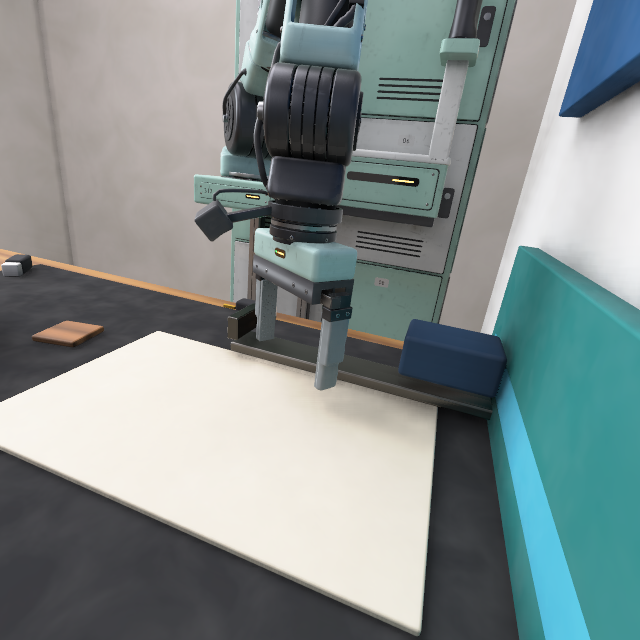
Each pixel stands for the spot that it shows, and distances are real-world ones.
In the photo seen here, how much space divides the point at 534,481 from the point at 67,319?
0.555 m

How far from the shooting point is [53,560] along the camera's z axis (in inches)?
7.92

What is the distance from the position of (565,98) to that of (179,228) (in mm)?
2585

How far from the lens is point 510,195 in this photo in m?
1.853

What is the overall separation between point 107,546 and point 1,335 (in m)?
0.355

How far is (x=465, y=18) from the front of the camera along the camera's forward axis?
1.888 feet

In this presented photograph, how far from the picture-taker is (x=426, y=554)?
223mm

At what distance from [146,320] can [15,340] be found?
0.476 feet

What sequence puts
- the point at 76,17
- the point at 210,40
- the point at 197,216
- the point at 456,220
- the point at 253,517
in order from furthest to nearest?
the point at 76,17, the point at 210,40, the point at 456,220, the point at 197,216, the point at 253,517

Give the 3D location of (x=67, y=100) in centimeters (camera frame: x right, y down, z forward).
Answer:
(-178.7, -155.3, 256.1)

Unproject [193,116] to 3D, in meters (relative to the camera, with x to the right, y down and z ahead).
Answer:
(-0.800, -1.286, 2.287)

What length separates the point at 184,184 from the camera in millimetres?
2457

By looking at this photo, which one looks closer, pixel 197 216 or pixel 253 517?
pixel 253 517

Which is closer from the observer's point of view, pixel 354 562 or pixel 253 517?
pixel 354 562

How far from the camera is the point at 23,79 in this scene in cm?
242.2

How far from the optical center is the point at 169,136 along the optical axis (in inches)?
93.88

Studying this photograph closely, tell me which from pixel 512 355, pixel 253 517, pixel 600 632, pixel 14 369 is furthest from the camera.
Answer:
pixel 14 369

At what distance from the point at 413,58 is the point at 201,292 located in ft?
7.470

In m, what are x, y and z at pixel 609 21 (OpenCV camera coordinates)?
(0.218, -0.225, 0.273)

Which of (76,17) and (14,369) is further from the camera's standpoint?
(76,17)

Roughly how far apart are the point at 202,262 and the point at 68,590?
2578 millimetres

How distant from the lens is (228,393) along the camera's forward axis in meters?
0.359

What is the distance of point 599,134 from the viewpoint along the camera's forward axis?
11.75 inches
